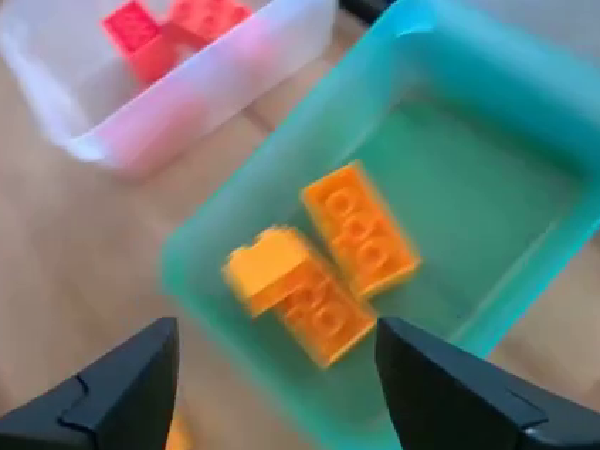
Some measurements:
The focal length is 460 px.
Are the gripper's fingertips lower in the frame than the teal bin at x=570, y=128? Yes.
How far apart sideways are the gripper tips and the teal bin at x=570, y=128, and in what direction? 14.6cm to the right.
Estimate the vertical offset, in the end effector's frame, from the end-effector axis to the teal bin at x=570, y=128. Go 3.7cm up.
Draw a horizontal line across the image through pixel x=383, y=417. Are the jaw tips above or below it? The jaw tips appear above pixel x=383, y=417 in the image.
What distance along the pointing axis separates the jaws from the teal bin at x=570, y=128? About 12.8cm along the axis.
